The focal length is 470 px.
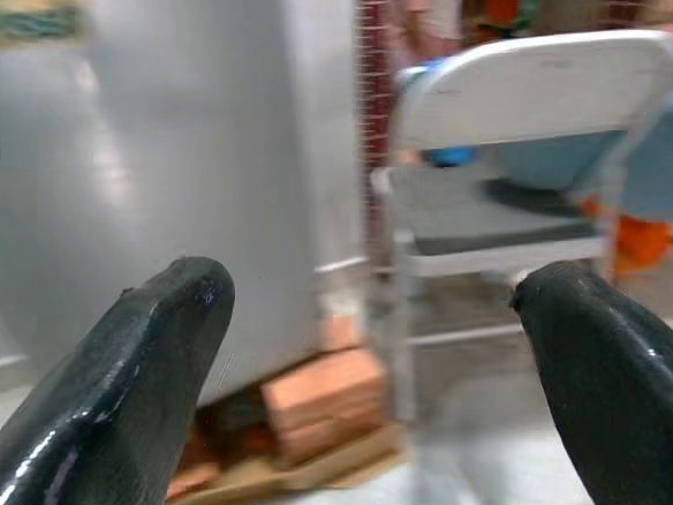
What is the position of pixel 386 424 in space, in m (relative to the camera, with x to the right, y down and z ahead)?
(0.099, 0.342, 0.926)

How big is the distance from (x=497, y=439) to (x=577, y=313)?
3.210 ft

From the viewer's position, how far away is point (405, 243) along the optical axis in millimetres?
862

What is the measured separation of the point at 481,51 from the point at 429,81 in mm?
74

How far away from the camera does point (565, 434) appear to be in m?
0.085

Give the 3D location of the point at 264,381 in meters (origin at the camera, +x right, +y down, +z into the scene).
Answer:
(-0.134, 0.239, 0.869)

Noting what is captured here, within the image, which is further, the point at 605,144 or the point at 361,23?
the point at 361,23

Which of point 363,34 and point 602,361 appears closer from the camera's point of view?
point 602,361

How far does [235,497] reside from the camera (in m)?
0.856

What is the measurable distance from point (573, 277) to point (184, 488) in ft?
3.022

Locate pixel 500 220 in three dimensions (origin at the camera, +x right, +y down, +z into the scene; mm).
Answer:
(311, -60, 888)

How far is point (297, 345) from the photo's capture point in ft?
2.813

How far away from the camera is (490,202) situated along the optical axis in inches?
36.87

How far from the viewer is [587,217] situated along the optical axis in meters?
0.884

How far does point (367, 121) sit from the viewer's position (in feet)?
3.743

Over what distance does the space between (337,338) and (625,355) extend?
89.1 cm

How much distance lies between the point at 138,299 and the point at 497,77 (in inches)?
25.74

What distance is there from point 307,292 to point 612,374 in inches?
29.78

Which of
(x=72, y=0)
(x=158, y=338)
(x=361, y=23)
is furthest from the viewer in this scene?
(x=361, y=23)

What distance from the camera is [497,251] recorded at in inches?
32.72

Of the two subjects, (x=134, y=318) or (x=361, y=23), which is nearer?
(x=134, y=318)

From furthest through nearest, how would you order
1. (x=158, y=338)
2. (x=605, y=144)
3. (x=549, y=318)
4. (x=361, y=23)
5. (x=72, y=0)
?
(x=361, y=23) → (x=605, y=144) → (x=72, y=0) → (x=549, y=318) → (x=158, y=338)

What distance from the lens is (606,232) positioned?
857 millimetres
